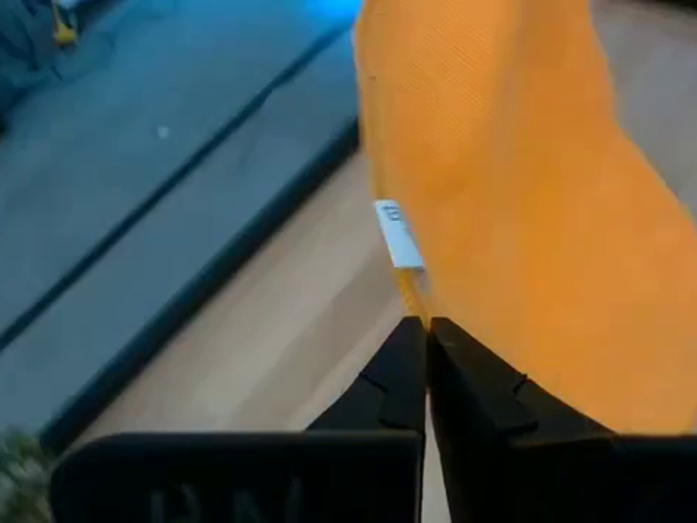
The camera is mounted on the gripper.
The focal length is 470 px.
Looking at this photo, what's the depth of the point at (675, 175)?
400 millimeters

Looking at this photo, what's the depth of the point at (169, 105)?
1988 millimeters

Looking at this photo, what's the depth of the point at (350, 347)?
385 millimeters

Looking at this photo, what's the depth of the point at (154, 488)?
35 millimeters

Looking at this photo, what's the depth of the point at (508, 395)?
67 millimeters

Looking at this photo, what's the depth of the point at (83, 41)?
2437 millimeters

